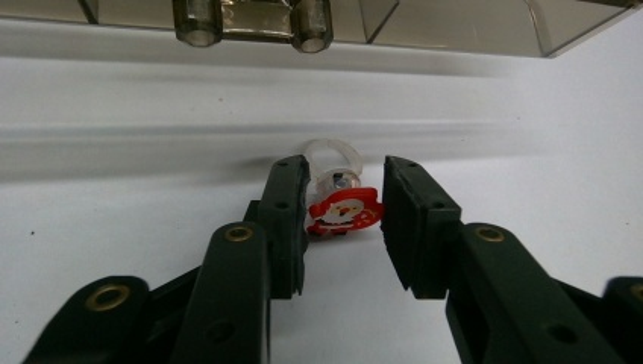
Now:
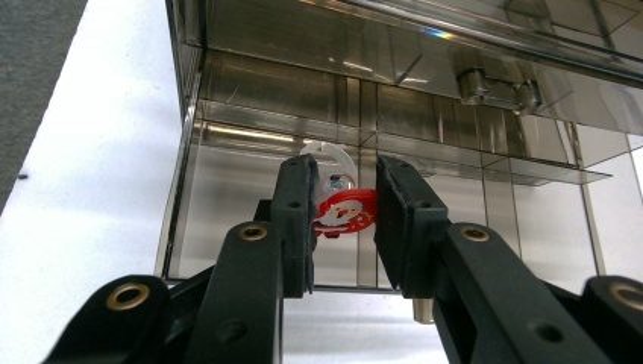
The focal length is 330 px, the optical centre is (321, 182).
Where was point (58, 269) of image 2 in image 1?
out of view
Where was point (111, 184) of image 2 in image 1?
out of view
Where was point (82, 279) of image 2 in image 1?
out of view
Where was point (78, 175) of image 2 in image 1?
out of view
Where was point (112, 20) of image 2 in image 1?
out of view
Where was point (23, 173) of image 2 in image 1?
out of view
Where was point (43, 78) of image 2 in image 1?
out of view
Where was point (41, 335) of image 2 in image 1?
out of view
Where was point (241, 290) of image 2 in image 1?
on the gripper
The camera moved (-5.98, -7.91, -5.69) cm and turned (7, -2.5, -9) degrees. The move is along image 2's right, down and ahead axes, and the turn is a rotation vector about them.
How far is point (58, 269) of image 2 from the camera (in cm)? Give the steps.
Match in image 1: out of view, so can't triangulate
Depth ≈ 13.8 cm
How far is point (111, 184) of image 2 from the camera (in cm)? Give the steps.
Match in image 1: out of view, so can't triangulate
Depth ≈ 15.6 cm
